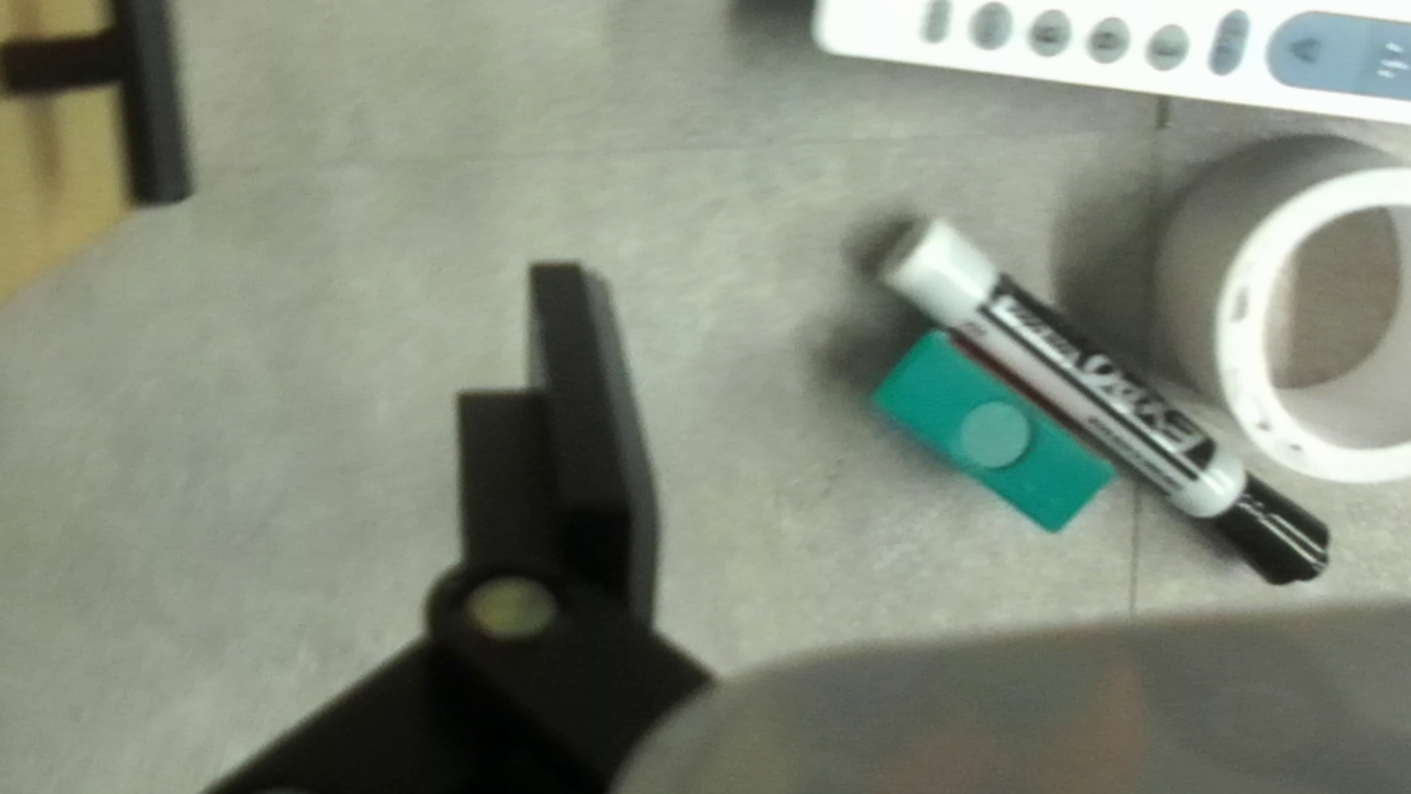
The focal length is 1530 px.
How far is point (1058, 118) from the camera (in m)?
0.341
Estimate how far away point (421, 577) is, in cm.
38.7
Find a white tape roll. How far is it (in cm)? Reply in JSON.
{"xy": [1223, 325], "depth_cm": 31.7}
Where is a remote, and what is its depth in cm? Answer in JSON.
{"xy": [1210, 24], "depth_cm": 30.9}
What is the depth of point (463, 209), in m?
0.362
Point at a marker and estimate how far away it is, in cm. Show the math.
Pixel: (1115, 383)
Opposite edges: (899, 240), (1318, 574)
Size in pixels = √((1318 - 899)² + (574 - 240)²) = 536 px
Actual size ≈ 12.4 cm
Depth = focal length × actual size / size in pixels = 1530 × 12.4 / 536 = 35.4 cm
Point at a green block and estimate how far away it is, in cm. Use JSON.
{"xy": [993, 434], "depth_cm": 34.0}
